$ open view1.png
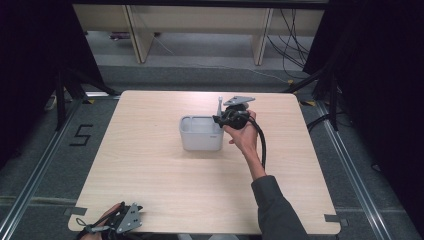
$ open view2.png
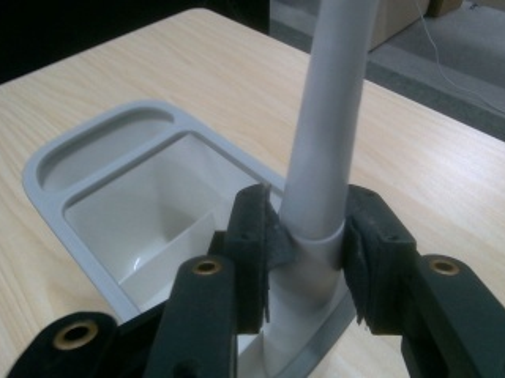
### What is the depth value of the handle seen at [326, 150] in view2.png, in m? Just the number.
0.075

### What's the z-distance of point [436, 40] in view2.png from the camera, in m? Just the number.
1.815

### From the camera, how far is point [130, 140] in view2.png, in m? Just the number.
0.182

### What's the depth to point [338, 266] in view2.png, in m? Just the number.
0.092

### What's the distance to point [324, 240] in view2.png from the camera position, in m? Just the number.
0.085

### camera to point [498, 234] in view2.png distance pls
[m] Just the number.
0.247

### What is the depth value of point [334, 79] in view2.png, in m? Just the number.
0.067

